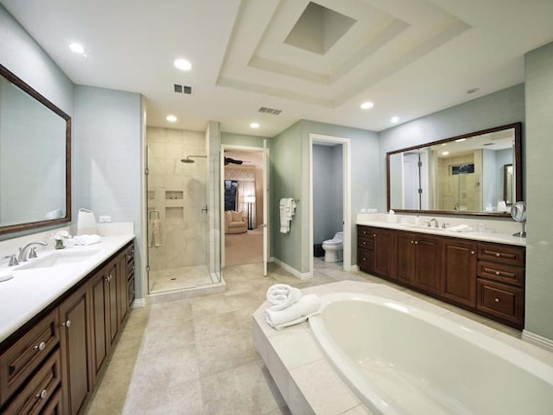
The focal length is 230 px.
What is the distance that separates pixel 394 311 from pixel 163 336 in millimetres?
2079

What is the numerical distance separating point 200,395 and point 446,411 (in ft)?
5.08

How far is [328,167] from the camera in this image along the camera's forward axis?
218 inches

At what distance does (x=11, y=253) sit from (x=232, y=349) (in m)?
1.78

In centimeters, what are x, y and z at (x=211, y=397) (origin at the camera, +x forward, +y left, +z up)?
(152, 43, -126)

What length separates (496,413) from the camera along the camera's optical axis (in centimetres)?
126

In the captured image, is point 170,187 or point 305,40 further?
point 170,187

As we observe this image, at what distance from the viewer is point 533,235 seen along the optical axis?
6.76 ft

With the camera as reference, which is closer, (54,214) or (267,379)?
(267,379)

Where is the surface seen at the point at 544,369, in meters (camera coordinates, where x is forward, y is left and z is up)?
(1.17, -1.34, -0.81)

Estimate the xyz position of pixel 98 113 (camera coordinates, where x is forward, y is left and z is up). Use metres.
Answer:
(2.58, 2.03, 1.07)

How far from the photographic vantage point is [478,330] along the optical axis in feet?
4.93

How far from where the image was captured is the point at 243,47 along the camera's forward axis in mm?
2109

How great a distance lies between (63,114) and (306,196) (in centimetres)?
311

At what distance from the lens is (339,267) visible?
14.2 ft

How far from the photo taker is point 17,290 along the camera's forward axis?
1.08 m

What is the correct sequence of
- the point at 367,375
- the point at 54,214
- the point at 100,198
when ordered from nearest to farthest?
the point at 367,375 → the point at 54,214 → the point at 100,198

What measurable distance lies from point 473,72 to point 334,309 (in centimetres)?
274

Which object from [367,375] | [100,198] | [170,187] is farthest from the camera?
[170,187]

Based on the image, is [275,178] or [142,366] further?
[275,178]

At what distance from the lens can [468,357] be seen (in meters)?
1.40

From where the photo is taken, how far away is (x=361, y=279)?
3.71 metres

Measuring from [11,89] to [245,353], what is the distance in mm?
2668
